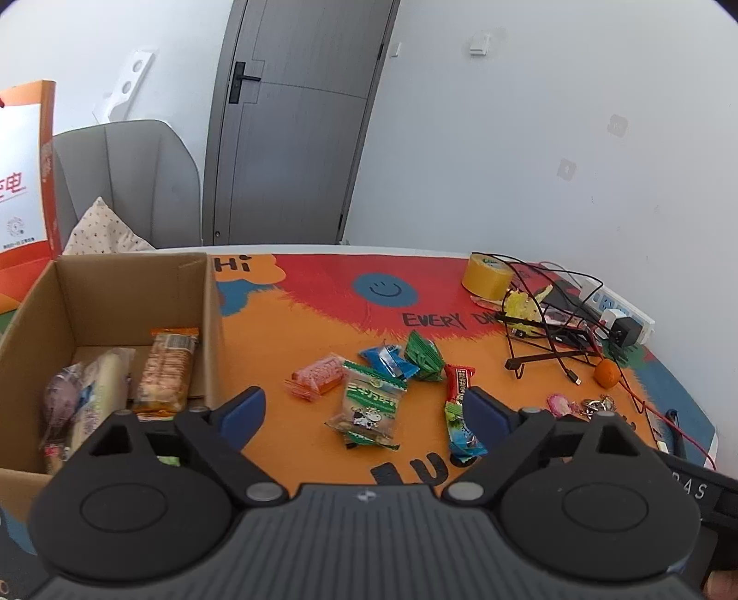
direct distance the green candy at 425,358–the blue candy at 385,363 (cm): 3.8
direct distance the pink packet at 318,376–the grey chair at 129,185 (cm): 77.6
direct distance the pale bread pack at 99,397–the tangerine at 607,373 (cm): 56.2
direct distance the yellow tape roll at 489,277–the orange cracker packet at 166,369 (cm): 45.9
